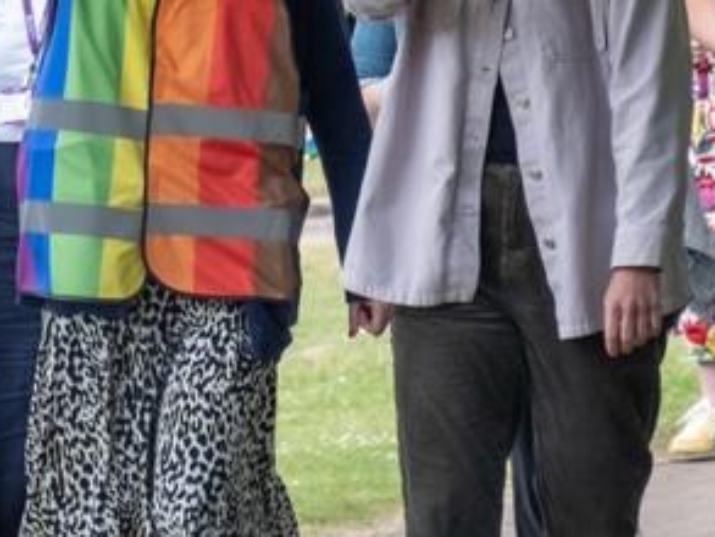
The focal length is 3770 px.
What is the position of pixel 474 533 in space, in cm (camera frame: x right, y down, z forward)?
(21, 47, 673)

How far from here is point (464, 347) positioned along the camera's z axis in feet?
22.1

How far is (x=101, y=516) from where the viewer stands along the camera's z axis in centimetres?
696

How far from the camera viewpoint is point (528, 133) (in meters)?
6.66

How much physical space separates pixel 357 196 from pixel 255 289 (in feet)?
1.12

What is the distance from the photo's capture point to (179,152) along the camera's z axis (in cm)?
695

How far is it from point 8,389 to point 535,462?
1113 millimetres

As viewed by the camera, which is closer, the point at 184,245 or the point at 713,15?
the point at 184,245

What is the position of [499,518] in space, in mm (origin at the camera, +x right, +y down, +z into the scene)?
(253, 448, 6773)

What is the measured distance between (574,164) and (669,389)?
7.31 meters

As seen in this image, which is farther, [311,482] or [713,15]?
[311,482]

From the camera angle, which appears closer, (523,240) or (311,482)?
(523,240)

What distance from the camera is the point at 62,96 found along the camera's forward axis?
6.95 meters

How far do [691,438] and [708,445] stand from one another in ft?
0.22

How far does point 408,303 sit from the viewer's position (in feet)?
22.1

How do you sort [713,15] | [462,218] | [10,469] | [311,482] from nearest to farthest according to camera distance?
1. [462,218]
2. [10,469]
3. [713,15]
4. [311,482]

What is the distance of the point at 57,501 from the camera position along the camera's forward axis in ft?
23.0

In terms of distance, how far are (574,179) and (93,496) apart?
3.57ft

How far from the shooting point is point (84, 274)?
22.7ft

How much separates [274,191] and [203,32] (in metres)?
0.33

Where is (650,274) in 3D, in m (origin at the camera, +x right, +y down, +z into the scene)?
(0.51, 0.01, 6.61)

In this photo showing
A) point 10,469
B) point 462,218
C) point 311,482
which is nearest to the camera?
point 462,218

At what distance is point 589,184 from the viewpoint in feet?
21.9
